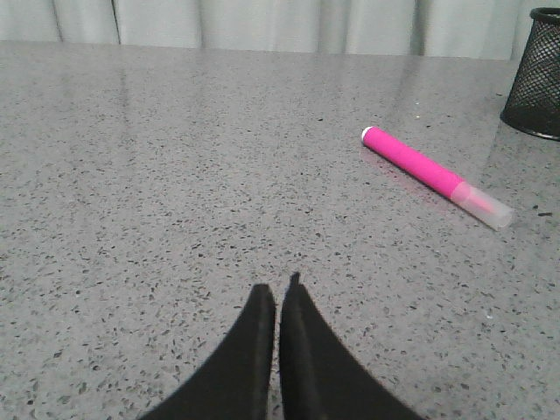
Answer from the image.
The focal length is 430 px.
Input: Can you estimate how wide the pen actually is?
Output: 16 mm.
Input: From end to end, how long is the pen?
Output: 127 mm.
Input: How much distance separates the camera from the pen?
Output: 263 mm.
